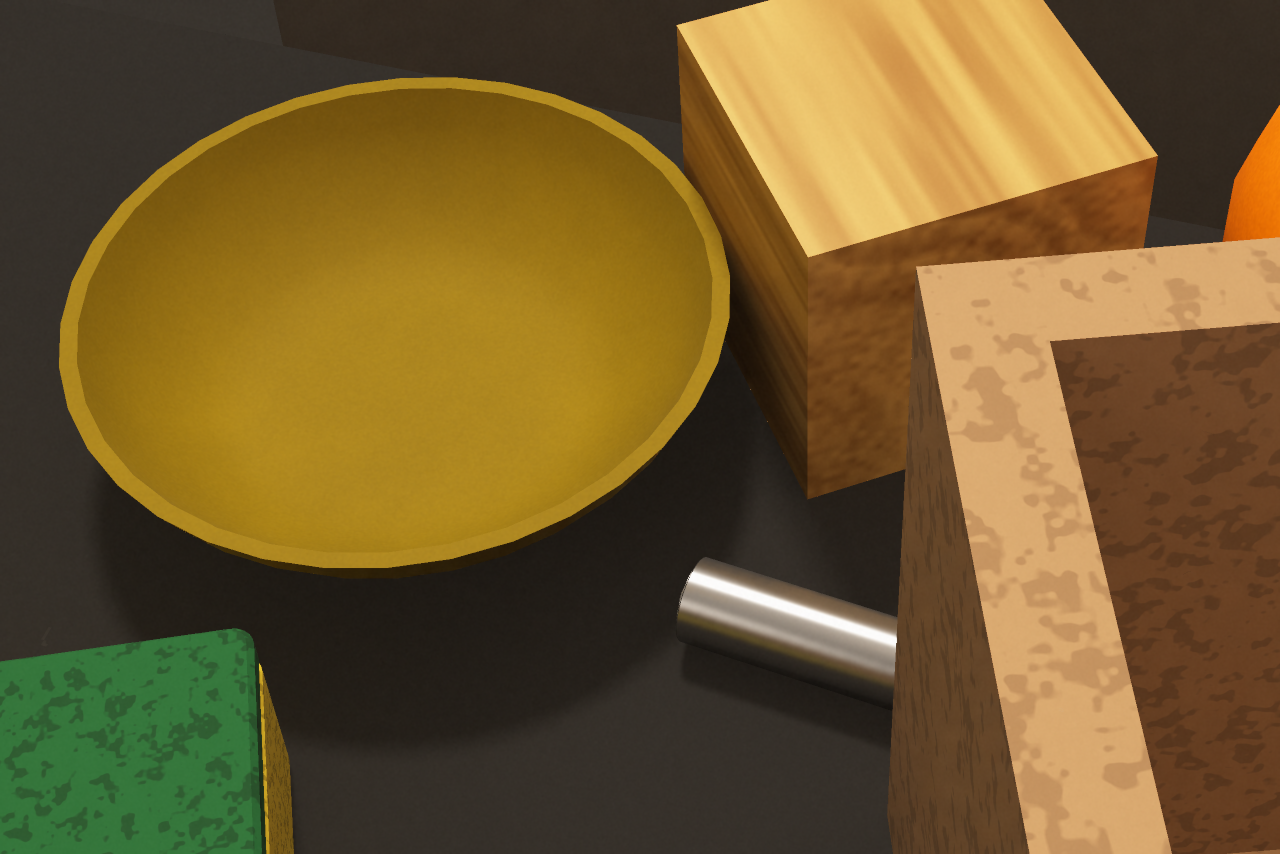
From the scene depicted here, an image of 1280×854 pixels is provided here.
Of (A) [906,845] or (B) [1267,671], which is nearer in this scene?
(B) [1267,671]

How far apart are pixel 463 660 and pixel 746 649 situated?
0.155ft

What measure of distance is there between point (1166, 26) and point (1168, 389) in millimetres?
498

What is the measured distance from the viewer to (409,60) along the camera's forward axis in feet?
2.841

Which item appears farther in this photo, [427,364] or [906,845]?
[427,364]

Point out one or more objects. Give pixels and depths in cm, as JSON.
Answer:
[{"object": "battery", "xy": [789, 631], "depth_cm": 36.9}, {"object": "block", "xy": [886, 188], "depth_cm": 36.6}]

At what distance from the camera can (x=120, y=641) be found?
390 mm

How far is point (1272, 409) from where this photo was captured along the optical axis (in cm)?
27.3

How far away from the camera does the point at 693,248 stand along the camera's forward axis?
407 millimetres

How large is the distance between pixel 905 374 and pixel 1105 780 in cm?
16.7

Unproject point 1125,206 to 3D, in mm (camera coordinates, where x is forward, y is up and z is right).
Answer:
(374, 35, 77)

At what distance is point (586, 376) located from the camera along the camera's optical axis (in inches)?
16.41

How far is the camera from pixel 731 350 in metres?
0.424

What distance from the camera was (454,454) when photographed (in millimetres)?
407

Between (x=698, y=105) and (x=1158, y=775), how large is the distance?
5.38 inches

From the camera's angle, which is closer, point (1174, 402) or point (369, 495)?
point (1174, 402)

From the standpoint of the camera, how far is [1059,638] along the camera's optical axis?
0.773 ft

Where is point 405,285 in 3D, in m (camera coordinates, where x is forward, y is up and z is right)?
(0.435, 0.026, -0.043)
